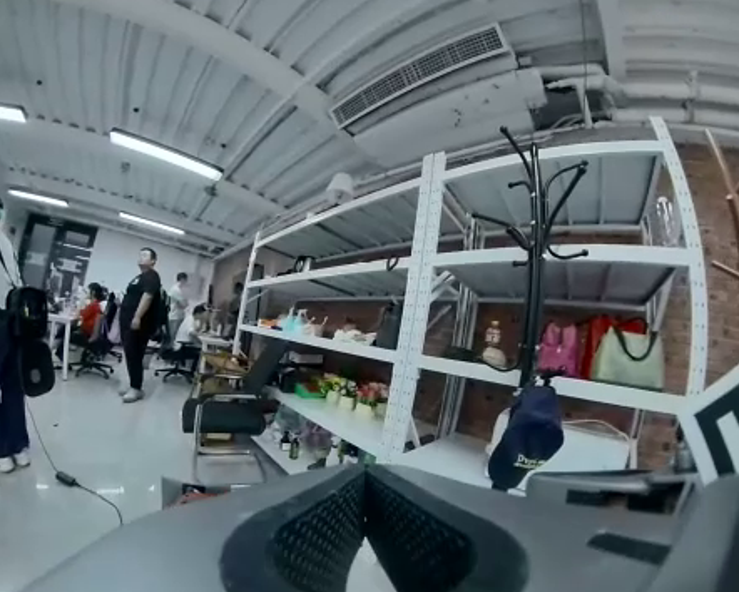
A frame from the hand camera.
From the camera, how far is the surface at [253, 278]? Answer in a sentence. -> I'd say 2.61 metres.
Report the depth value at the surface at [241, 186]. Tell me briefly. -> 3.35 metres from the camera.
Guess how far the surface at [572, 450] is from the lens. Tell me briefly. -> Around 0.59 metres.
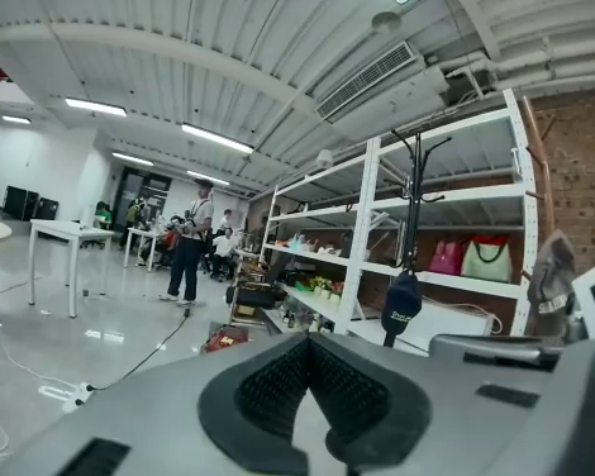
From the camera, how far is the surface at [398, 225]? Answer in a sentence. -> I'd say 1.68 metres.
Report the depth value at the surface at [388, 71]. Tell me briefly. -> 1.22 metres from the camera.
Guess how far the surface at [219, 247] is from the lens. Tell me briefly. -> Around 4.47 metres.
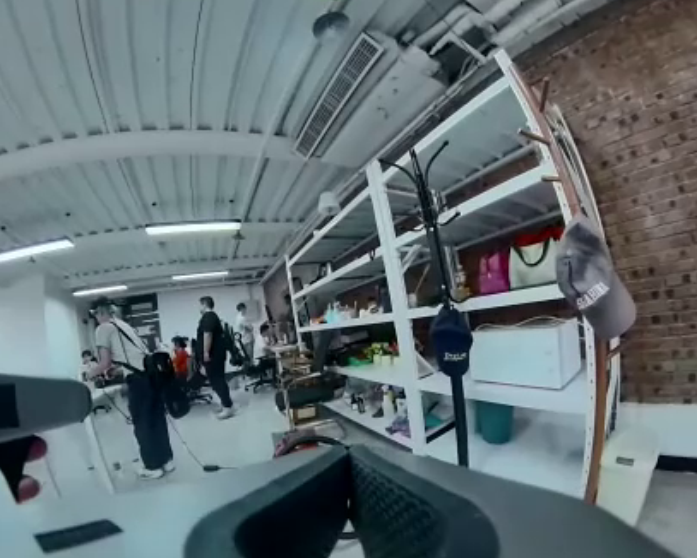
From the camera, how far is the surface at [367, 139]? Answer in a sentence. -> I'd say 2.28 metres.
Report the depth value at the surface at [264, 199]. Tell me briefly. -> 3.69 metres from the camera.
Guess how far the surface at [213, 151] is from the lens. Tell me briefly. -> Around 2.17 metres.
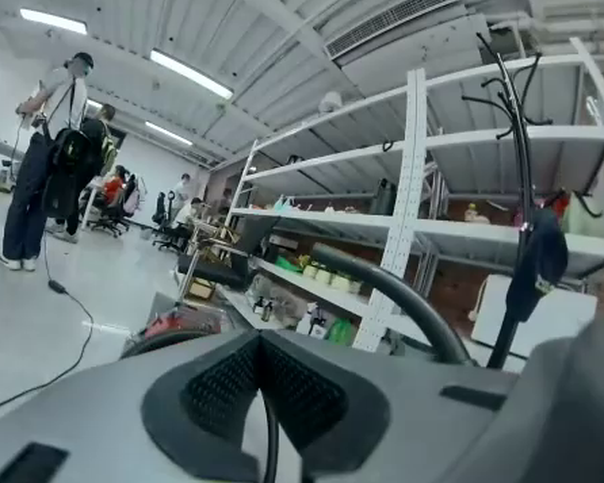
From the camera, how far is the surface at [183, 69]? Answer in a sentence. -> I'd say 1.82 metres.
Report the depth value at the surface at [331, 65]. Tell me briefly. -> 1.78 metres from the camera.
Guess how far the surface at [186, 240] is from the lens. Tell me briefly. -> Around 3.67 metres.
